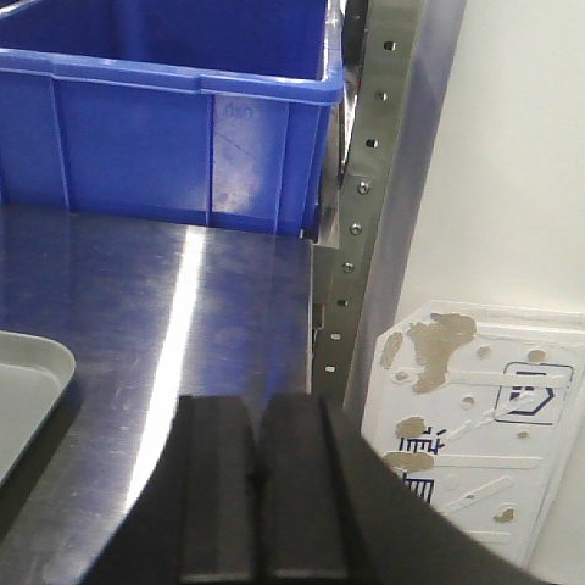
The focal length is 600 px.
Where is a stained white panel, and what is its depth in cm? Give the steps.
Position in the image: (486, 404)
Endpoints: (373, 368), (571, 442)
Apparent span = sqrt((571 - 373)^2 + (442 - 368)^2) = 211 px
Actual span ≈ 31.2 cm
Distance = focal length * actual span / apparent span = 600 * 31.2 / 211 = 88.7 cm
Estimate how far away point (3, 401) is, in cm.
32.0
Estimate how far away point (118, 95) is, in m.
0.502
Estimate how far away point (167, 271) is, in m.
0.472
